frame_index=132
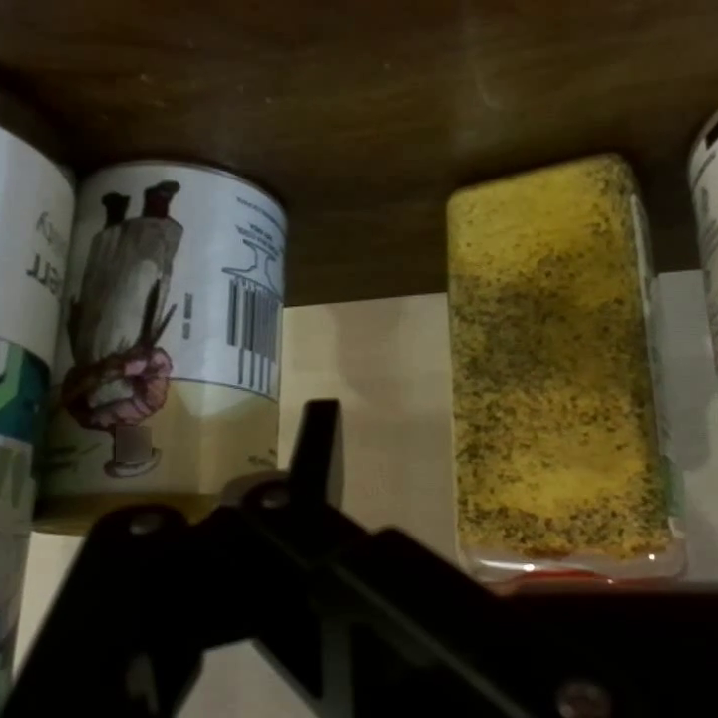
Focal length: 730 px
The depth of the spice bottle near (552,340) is 19.6 centimetres.
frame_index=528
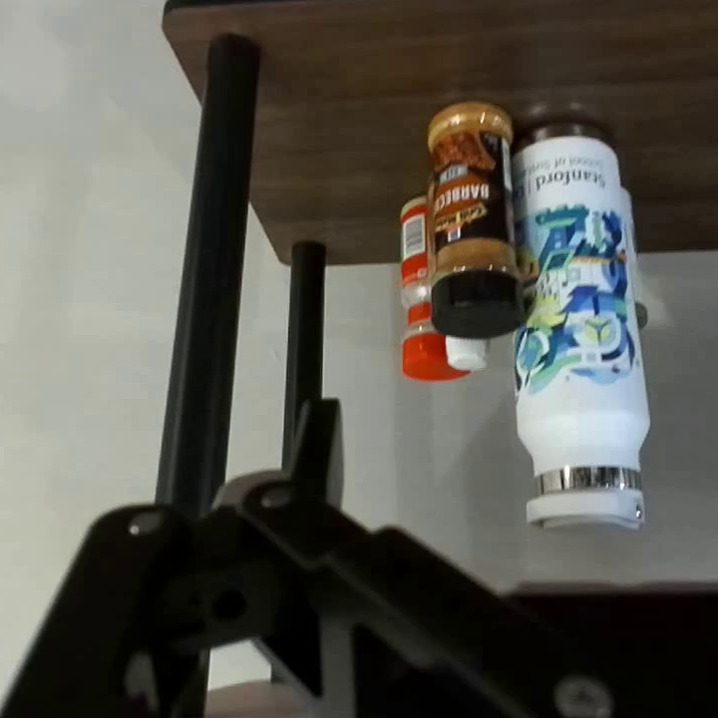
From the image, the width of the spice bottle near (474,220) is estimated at 4.8 centimetres.
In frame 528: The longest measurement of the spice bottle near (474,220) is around 14.7 centimetres.
